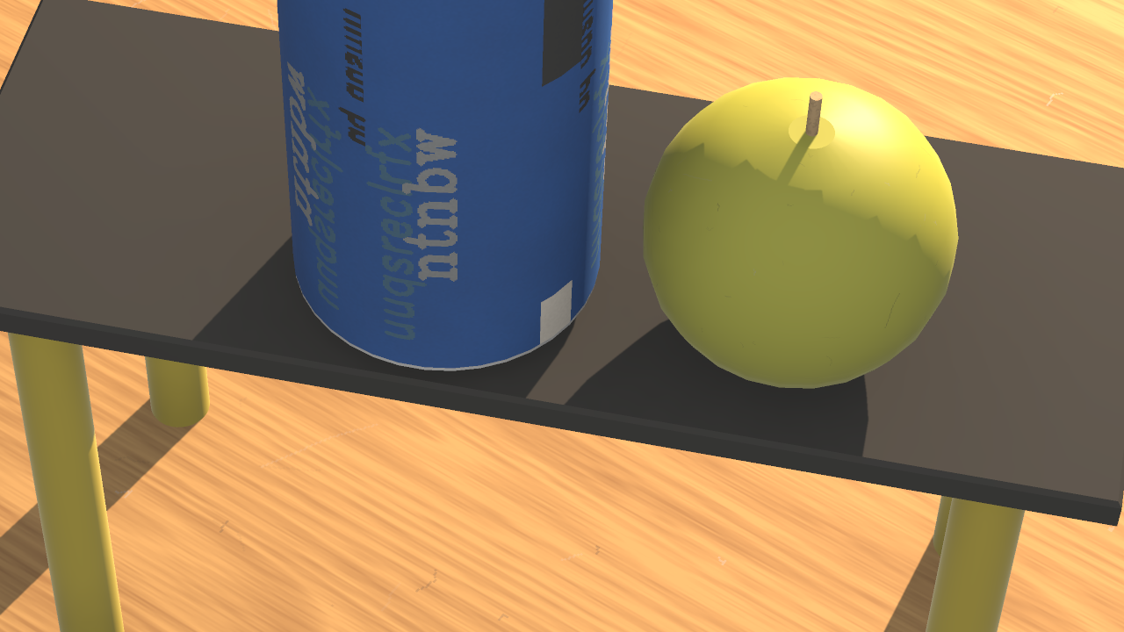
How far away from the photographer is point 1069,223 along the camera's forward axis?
678 millimetres

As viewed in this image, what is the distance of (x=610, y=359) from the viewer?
64.9 centimetres

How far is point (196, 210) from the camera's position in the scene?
0.674m

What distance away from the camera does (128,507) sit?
79.0 cm

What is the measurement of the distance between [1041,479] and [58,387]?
21.5 centimetres

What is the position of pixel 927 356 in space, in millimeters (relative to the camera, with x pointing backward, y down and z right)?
(-652, 9, 78)

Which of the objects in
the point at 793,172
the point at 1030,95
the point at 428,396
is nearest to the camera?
the point at 793,172

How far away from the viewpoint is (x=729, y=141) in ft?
2.011

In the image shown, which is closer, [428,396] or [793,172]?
[793,172]

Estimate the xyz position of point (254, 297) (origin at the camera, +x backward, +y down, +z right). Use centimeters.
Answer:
(-65.8, -0.4, -6.6)

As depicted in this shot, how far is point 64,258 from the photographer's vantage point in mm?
664

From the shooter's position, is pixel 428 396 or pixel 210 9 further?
pixel 210 9

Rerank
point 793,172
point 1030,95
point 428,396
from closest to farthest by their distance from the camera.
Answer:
point 793,172, point 428,396, point 1030,95

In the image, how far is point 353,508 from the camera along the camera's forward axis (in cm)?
79.1

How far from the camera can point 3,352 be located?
822 mm

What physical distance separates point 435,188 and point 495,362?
0.057 meters

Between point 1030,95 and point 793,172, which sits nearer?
point 793,172

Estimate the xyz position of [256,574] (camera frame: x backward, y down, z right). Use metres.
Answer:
(-0.777, 0.065, -0.077)

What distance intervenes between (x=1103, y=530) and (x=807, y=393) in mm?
177

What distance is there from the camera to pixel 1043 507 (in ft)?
2.076

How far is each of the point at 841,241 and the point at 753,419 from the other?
54 millimetres

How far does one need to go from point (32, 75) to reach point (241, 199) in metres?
0.063

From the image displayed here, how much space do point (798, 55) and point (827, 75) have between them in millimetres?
11
